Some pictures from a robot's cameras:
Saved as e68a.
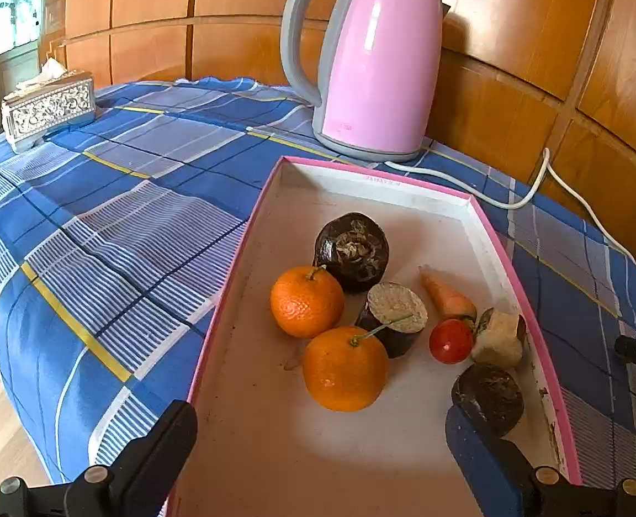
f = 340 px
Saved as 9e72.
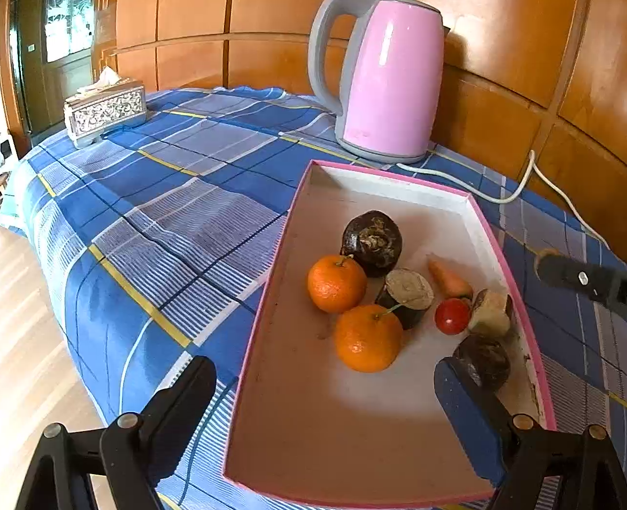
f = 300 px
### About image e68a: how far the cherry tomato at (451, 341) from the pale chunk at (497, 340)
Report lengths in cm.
3.0 cm

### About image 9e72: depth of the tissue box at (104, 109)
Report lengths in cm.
41.4 cm

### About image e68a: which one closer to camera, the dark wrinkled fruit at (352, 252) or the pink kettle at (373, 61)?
the dark wrinkled fruit

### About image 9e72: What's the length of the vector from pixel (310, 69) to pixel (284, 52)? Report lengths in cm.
34.4 cm

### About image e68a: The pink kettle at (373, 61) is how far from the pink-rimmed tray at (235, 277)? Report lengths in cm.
28.7 cm

